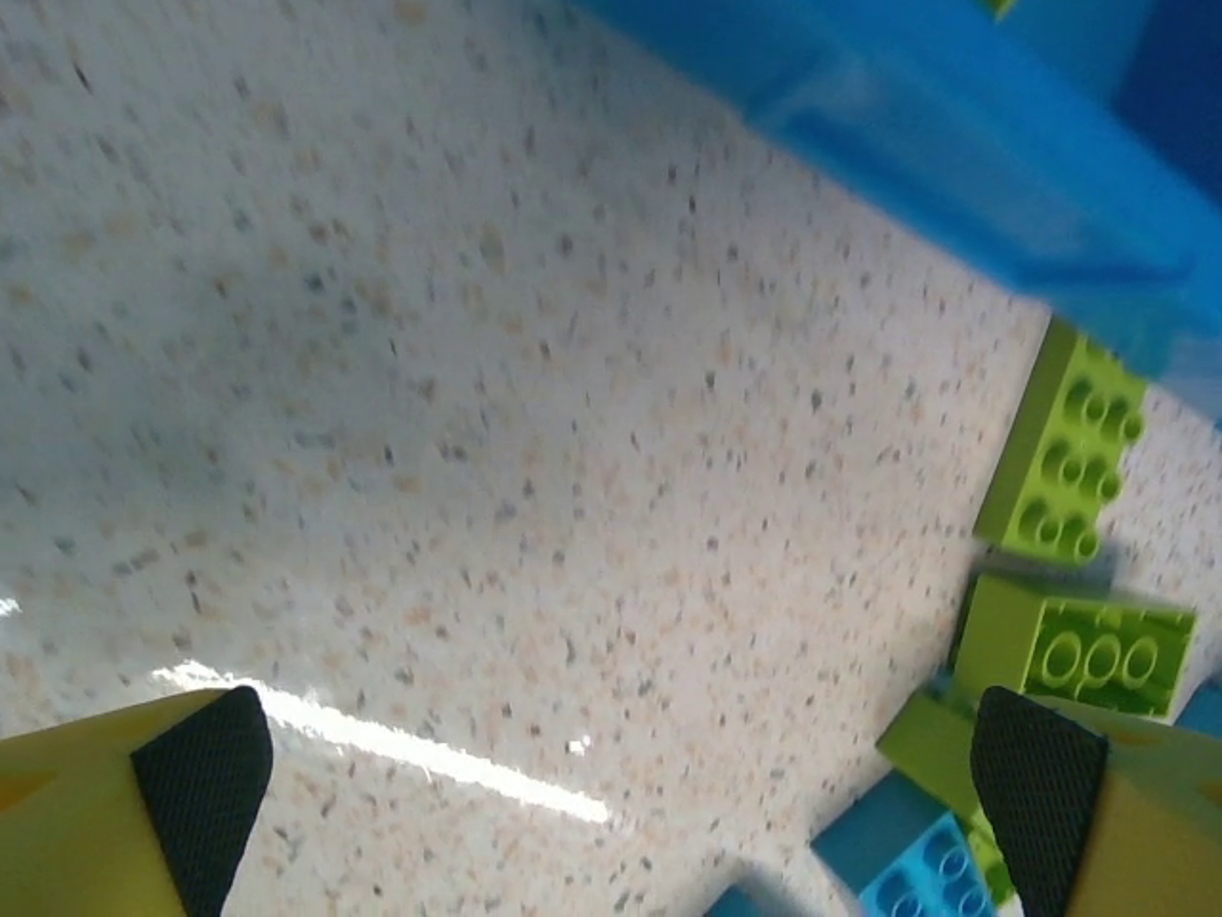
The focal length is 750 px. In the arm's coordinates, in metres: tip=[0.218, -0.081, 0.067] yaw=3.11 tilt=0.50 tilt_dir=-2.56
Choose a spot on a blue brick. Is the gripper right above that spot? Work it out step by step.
Blue brick: at (936, 870)
Going straight down, the gripper lands at: (499, 580)
Offset right in the picture ≈ 0.103 m
Offset up in the picture ≈ -0.085 m
Picture right, in the arm's axes = (cos(yaw), sin(yaw)) = (cos(3.11), sin(3.11)) = (-1.000, 0.032)
Picture up, in the arm's axes = (-sin(yaw), cos(yaw)) = (-0.032, -1.000)
Move = offset right × picture right + offset up × picture up = 0.103 × (-1.000, 0.032) + (-0.085) × (-0.032, -1.000) = (-0.100, 0.088) m
Goal = tip + move = (0.218, -0.081) + (-0.100, 0.088) = (0.118, 0.007) m
Distance to move = √((-0.100)² + 0.088²) = 0.133 m
Lined up (within 0.02 m)? 0.133 ≥ 0.02, so no
